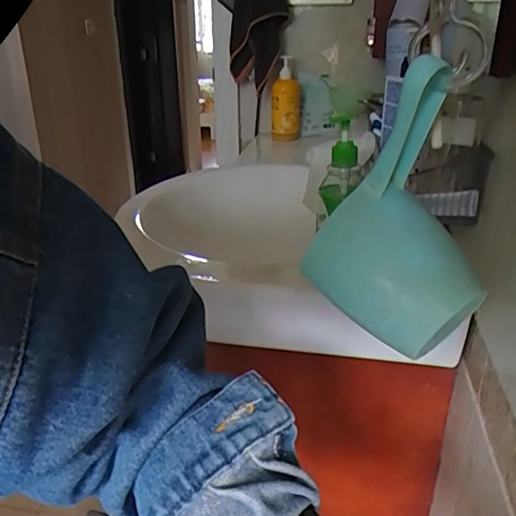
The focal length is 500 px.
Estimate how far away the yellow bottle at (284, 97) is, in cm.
129.4
